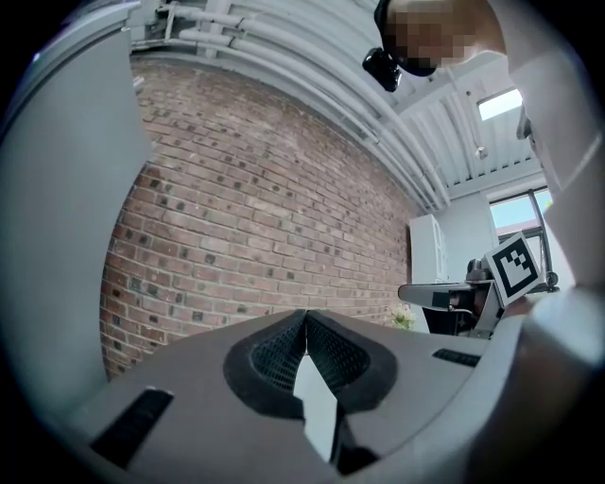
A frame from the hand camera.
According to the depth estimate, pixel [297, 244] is 0.71 metres from the camera.
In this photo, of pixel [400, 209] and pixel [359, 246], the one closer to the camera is pixel [359, 246].
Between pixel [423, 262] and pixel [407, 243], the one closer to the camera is pixel [423, 262].
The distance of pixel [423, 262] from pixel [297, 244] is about 1.38 metres.
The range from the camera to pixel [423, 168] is 1.42 metres.
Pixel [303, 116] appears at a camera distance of 0.90 metres.
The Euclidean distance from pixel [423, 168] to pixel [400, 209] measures 0.74 metres.
